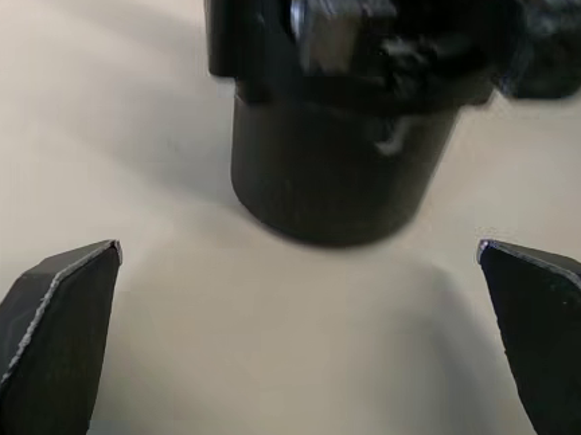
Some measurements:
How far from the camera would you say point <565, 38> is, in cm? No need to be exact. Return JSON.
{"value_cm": 7}
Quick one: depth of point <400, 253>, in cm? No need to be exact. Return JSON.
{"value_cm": 12}
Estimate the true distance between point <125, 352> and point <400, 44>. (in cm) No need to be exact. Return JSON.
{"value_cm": 7}
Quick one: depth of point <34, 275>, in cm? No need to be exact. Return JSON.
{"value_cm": 7}
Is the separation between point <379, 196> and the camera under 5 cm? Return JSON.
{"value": false}
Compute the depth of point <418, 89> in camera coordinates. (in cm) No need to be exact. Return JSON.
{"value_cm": 8}
